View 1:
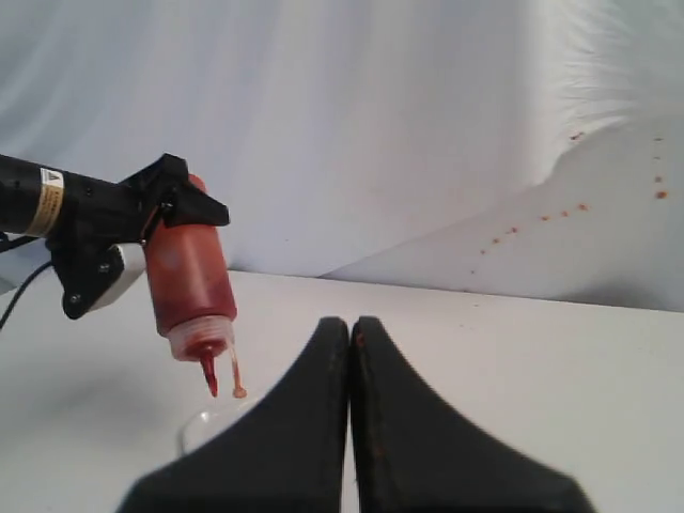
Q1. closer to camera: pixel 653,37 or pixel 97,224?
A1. Looks like pixel 97,224.

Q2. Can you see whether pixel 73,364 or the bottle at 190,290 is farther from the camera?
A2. That's pixel 73,364.

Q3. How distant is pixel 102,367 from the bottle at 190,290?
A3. 0.314 meters

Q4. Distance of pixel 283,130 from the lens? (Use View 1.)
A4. Estimated at 0.726 meters.

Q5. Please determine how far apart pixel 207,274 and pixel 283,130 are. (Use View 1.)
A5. roughly 0.318 meters

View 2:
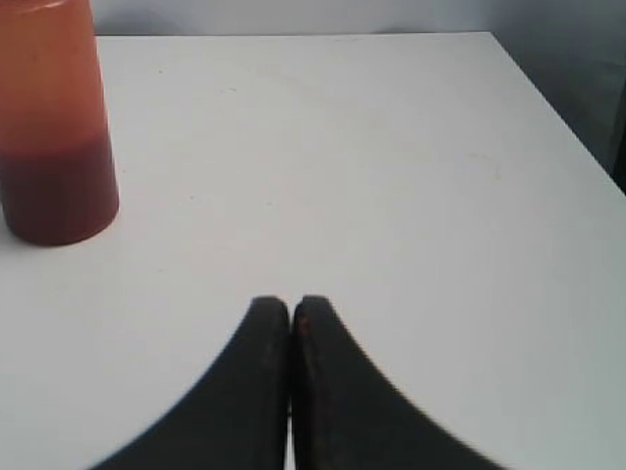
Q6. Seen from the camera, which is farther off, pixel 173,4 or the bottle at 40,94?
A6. The more distant is pixel 173,4.

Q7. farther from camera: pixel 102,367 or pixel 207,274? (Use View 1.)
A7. It would be pixel 102,367.

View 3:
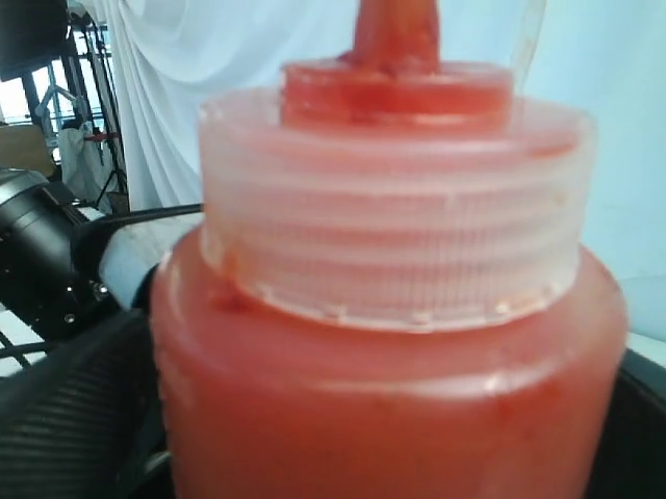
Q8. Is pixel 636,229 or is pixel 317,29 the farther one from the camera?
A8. Looks like pixel 317,29.

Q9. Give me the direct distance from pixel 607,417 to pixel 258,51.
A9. It's about 0.937 meters.

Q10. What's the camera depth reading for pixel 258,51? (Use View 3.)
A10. 0.944 meters.

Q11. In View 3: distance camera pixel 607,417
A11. 0.100 meters from the camera.

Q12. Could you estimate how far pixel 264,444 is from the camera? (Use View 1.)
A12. That's 0.066 meters.

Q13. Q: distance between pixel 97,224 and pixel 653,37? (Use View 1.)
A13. 0.535 meters or so.

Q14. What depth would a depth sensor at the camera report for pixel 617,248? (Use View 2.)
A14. Pixel 617,248 sits about 0.429 meters away.

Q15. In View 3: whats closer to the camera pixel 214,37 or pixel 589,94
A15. Pixel 589,94 is nearer the lens.

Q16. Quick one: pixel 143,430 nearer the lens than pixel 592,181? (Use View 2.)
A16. Yes.

